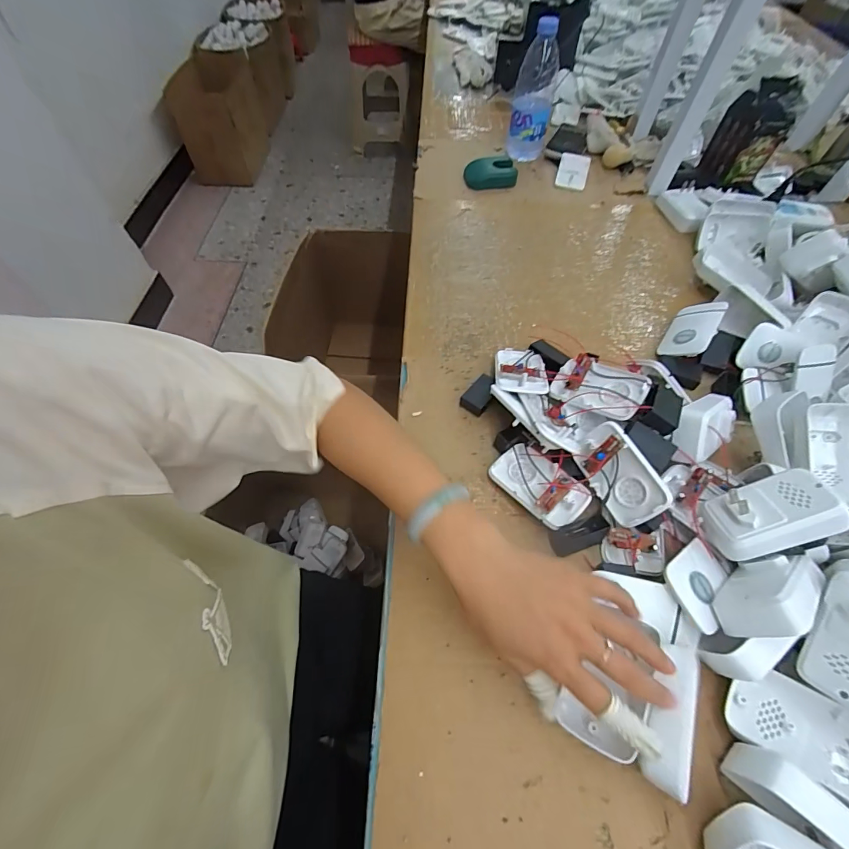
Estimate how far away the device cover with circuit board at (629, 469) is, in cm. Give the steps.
Opposite edges: (592, 429), (652, 520)
Physical span ≈ 10.6 cm
Span in pixels = √((652 − 592)² + (520 − 429)²) = 109 px
Focal length ≈ 400 px
Depth = focal length × physical span / span in pixels = 400 × 10.6 / 109 = 38.9 cm
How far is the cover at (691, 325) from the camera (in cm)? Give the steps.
Opposite edges: (656, 354), (727, 304)
Physical span ≈ 11.2 cm
Span in pixels = √((727 − 656)² + (354 − 304)²) = 87 px
Depth = focal length × physical span / span in pixels = 400 × 11.2 / 87 = 51.5 cm
